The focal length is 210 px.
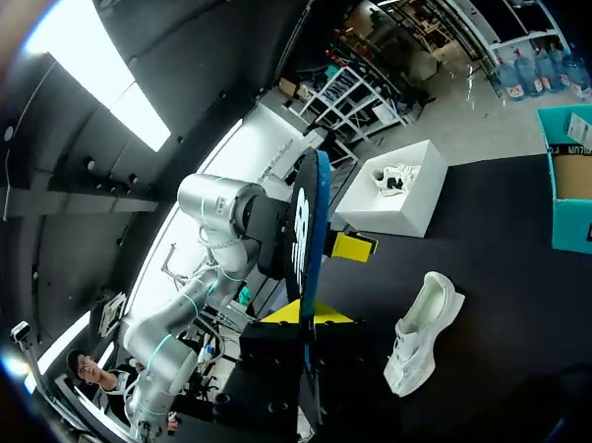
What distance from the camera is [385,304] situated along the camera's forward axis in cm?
52.0

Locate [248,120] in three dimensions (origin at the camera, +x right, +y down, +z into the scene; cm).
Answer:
(-117.1, -243.1, 446.3)

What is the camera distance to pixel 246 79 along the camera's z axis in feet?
13.315

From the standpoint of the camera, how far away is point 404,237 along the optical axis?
24.30 inches

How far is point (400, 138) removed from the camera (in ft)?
9.013

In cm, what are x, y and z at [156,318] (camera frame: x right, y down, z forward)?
(-34.9, 23.7, 38.5)

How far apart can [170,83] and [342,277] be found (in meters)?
3.506

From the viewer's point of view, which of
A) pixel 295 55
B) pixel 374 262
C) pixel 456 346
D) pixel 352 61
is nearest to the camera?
pixel 456 346

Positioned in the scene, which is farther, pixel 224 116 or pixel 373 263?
pixel 224 116

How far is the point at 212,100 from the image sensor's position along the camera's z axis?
386.3 centimetres

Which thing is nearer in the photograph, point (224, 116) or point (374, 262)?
point (374, 262)

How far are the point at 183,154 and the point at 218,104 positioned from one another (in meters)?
1.470

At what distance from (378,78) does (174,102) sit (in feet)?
11.279

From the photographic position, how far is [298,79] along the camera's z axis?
378.6cm

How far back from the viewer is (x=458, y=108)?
5.746ft

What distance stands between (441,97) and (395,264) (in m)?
3.359

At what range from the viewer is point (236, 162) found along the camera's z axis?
4450 mm

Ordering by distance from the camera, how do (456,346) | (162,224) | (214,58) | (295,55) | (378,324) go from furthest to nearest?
(162,224)
(295,55)
(214,58)
(378,324)
(456,346)

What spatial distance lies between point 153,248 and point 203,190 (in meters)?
4.859

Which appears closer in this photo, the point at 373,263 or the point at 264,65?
the point at 373,263

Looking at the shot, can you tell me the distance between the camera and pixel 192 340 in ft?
11.748

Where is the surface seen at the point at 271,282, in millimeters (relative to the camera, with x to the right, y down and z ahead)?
(-171, 424, 1393)

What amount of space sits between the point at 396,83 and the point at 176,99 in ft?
12.521
